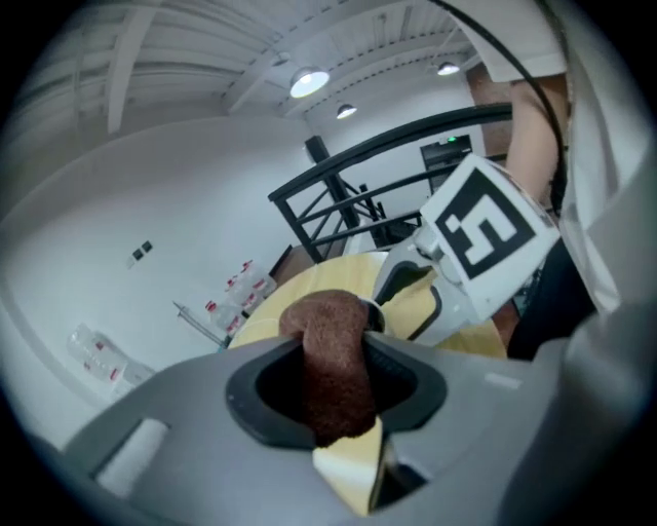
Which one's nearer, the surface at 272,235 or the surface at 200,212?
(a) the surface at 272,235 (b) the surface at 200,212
(b) the surface at 200,212

